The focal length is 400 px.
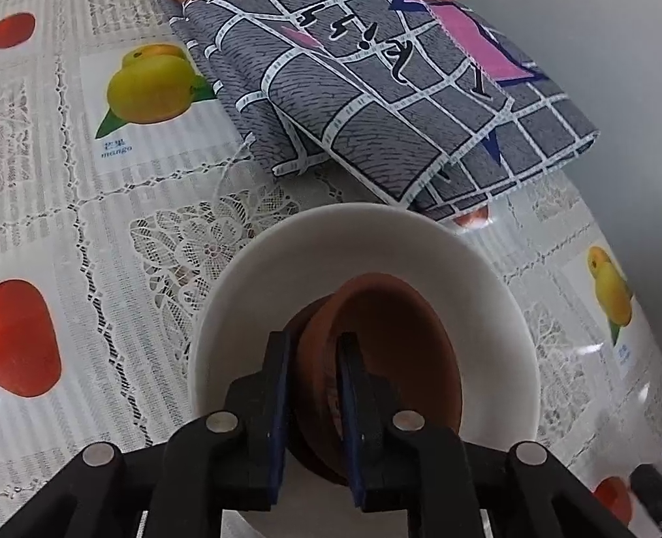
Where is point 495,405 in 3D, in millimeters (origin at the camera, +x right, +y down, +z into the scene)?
(63, 53, 138)

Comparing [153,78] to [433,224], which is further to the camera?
[153,78]

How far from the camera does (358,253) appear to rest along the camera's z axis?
0.475 feet

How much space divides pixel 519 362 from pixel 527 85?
233 millimetres

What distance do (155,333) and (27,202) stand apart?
0.094 m

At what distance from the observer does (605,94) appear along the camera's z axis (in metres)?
0.330

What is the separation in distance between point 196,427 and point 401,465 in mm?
40

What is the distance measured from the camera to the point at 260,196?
0.189 meters

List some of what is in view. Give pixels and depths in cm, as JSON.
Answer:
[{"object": "small terracotta bowl", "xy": [384, 351], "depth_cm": 12.9}, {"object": "larger glossy white bowl", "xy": [489, 305], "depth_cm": 14.6}, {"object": "folded grey checked cloth", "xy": [384, 83], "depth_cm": 21.0}]

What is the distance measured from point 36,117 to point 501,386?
263 mm

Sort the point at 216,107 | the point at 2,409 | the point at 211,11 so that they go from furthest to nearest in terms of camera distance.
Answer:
the point at 216,107 → the point at 211,11 → the point at 2,409

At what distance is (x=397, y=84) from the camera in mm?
216

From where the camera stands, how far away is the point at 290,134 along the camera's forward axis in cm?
18.4

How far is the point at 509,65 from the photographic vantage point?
26.9 cm

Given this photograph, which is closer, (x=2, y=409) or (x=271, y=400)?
(x=271, y=400)

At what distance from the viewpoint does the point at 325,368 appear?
0.106 m

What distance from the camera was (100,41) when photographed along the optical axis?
203 millimetres

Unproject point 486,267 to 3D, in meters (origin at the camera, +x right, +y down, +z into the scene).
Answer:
(0.059, 0.000, 0.145)
